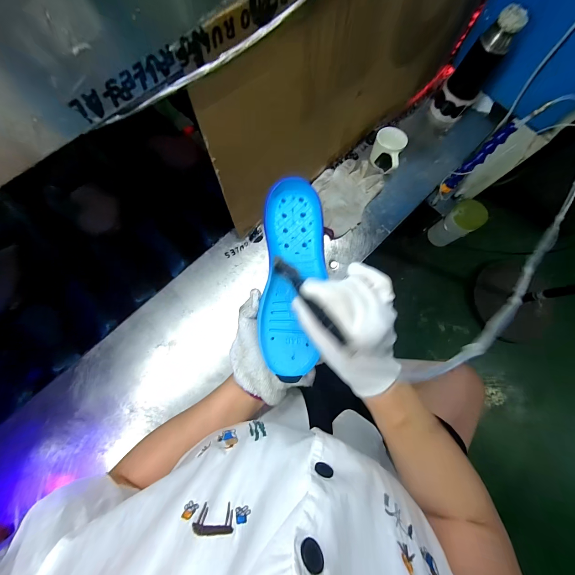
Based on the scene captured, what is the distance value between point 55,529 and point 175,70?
1.108 ft

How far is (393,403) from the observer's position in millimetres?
266

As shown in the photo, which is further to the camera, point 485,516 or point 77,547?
point 485,516

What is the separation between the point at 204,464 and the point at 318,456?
108 mm

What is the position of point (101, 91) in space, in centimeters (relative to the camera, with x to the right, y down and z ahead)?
(-13.7, -14.5, 18.7)

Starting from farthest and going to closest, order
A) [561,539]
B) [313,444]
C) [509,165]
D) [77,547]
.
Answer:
[561,539] → [509,165] → [313,444] → [77,547]

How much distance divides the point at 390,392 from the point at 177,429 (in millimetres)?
261

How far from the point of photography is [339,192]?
55.7 centimetres

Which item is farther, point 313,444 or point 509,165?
point 509,165

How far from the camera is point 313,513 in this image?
0.185 m

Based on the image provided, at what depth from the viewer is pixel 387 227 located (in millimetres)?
570

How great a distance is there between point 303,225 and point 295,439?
24.7cm

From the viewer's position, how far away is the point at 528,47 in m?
0.505

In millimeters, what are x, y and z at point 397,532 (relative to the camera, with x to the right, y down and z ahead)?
(92, 204, 211)

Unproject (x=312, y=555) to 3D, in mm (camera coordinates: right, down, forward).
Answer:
(16, 173, 164)

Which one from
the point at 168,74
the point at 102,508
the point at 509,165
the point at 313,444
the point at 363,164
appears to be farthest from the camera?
the point at 509,165

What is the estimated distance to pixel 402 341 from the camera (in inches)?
53.22

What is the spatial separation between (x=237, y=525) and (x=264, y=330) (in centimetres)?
17.7

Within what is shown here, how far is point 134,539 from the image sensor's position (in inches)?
6.29

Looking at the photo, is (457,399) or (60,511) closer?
(60,511)

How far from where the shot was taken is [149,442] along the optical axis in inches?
12.56

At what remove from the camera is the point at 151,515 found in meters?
0.174
